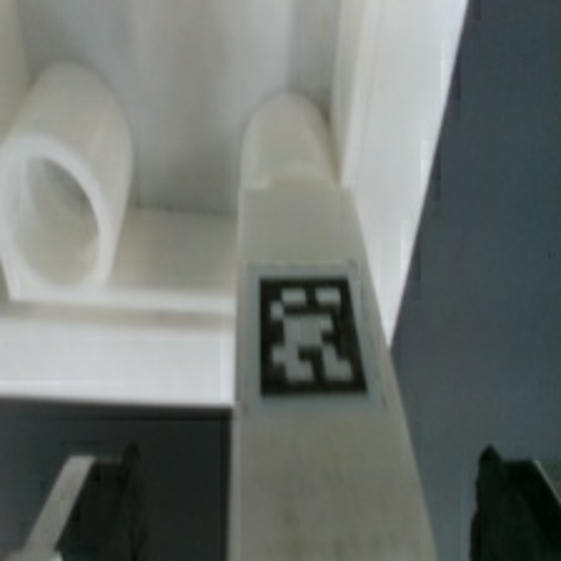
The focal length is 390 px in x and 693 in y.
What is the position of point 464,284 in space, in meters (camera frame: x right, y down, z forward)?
(0.077, 0.002, 0.170)

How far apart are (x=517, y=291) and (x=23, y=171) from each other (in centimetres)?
18.8

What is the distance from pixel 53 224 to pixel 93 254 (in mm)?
16

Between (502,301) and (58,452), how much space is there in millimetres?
208

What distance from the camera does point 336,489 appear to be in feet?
0.21

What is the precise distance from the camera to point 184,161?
0.14 metres

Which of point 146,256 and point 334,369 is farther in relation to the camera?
point 146,256

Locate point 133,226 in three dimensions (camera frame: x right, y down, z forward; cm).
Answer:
(-5.2, -1.0, 13.8)

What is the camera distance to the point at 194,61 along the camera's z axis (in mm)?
125

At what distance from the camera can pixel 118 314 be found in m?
0.13

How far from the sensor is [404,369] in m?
0.19

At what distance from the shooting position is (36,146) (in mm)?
105

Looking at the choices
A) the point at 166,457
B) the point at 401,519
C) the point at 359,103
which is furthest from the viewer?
the point at 166,457

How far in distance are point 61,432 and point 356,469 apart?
0.17 metres

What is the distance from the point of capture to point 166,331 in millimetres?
129

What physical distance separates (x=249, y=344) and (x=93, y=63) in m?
0.08

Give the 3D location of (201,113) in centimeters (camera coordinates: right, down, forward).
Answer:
(-2.8, -3.0, 13.2)

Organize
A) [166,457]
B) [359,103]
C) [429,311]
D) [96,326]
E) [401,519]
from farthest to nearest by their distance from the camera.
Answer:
[166,457] > [429,311] > [96,326] > [359,103] > [401,519]

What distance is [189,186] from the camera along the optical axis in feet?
0.46

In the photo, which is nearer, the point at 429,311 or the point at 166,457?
the point at 429,311

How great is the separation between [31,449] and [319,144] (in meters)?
0.16

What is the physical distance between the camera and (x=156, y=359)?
132 millimetres
